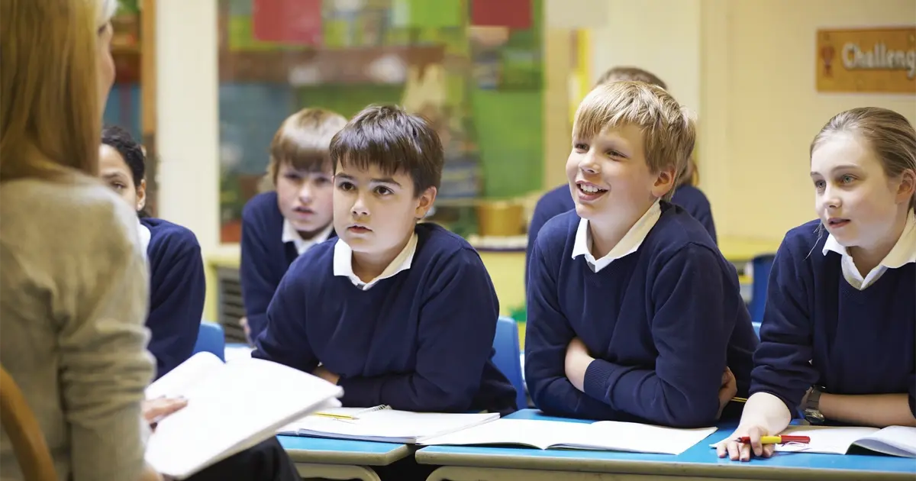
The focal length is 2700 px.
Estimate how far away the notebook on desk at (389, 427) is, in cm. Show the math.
Edges: (278, 432), (499, 415)
True size ≈ 30.2 cm
Size in pixels = √((499 − 278)² + (432 − 415)²) = 222 px
Depth = focal length × true size / size in pixels = 2700 × 30.2 / 222 = 367.3 cm
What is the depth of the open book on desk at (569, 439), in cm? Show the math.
Edges: (422, 442), (715, 428)
True size ≈ 39.2 cm
Size in pixels = √((715 − 422)² + (442 − 428)²) = 293 px
Depth = focal length × true size / size in pixels = 2700 × 39.2 / 293 = 361.2 cm
